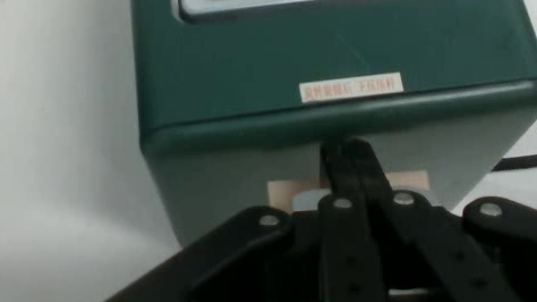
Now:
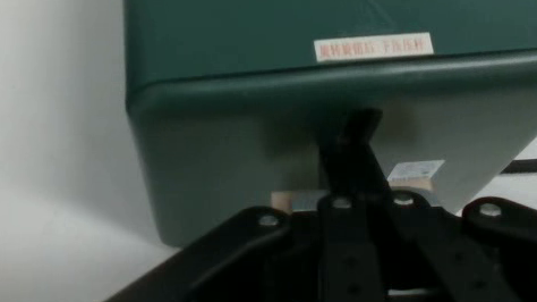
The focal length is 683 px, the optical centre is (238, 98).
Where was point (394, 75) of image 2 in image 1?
[370, 111]
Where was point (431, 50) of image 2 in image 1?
[401, 88]
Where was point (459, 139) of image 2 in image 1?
[437, 155]
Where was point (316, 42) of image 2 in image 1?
[301, 85]
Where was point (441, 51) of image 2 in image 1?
[410, 88]
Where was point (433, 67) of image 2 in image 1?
[404, 102]
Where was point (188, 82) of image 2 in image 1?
[193, 125]
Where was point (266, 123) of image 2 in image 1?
[262, 154]
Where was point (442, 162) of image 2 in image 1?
[427, 172]
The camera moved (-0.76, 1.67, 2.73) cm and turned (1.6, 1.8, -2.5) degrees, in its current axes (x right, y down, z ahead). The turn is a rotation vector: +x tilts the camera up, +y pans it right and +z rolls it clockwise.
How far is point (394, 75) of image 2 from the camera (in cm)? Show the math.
In image 1: (370, 111)
Lens distortion: small
Without the rotation = (370, 111) rotated by (-1.6, -1.8, 2.5) degrees = (347, 135)
Parallax in y = 135 - 75 = 60 px
Pixels from centre = 135 - 98 = 37 px
Depth = (focal length · move down - pixels from centre · move ahead) / parallax = (683 · 1.67 - 37 · 2.73) / 60 = (1140.61 - 101.01) / 60 = 1039.6 / 60 = 17.3 cm
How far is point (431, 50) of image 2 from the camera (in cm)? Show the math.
In image 1: (401, 88)
Lens distortion: small
Without the rotation = (401, 88) rotated by (-1.6, -1.8, 2.5) degrees = (378, 114)
Parallax in y = 114 - 50 = 64 px
Pixels from centre = 114 - 98 = 16 px
Depth = (focal length · move down - pixels from centre · move ahead) / parallax = (683 · 1.67 - 16 · 2.73) / 64 = (1140.61 - 43.68) / 64 = 1096.93 / 64 = 17.1 cm
